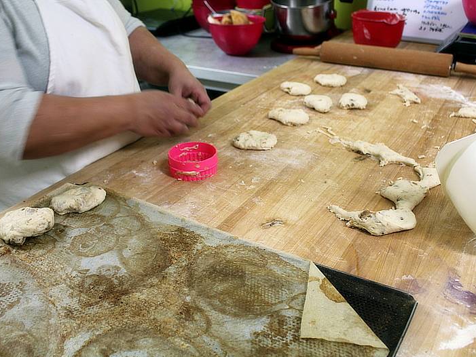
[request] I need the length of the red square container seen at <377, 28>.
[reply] about 0.12 meters
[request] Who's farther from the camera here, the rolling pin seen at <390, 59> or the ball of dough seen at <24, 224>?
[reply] the rolling pin
